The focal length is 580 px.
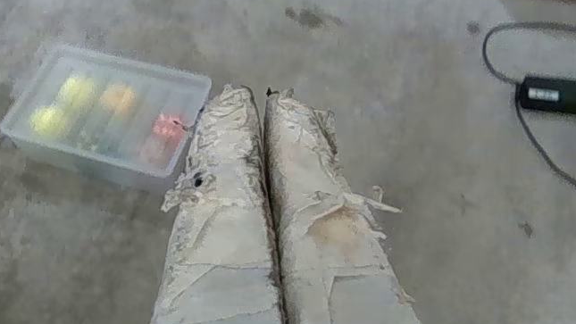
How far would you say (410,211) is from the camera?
32.41 inches

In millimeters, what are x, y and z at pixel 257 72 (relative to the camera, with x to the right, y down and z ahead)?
(-53, -148, 953)

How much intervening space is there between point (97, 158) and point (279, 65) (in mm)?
356

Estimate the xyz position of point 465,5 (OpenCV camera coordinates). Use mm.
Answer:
(311, -279, 1064)

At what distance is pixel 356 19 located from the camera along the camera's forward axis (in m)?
1.034

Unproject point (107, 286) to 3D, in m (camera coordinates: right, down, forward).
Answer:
(-0.238, 0.165, 0.737)

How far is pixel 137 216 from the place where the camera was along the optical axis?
0.795 meters

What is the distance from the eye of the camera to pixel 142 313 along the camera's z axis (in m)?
0.721

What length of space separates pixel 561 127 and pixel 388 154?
266mm

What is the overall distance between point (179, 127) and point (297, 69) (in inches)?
9.86

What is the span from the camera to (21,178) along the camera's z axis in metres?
0.817

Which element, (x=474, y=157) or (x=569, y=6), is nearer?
(x=474, y=157)

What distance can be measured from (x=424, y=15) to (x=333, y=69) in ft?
0.694

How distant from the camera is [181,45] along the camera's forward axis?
0.981 m

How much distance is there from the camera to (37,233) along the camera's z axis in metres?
0.770

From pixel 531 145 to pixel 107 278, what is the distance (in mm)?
638

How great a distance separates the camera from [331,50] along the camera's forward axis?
3.244ft

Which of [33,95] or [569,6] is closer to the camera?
[33,95]

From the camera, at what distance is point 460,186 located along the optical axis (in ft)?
2.789

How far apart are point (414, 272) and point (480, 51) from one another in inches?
16.89
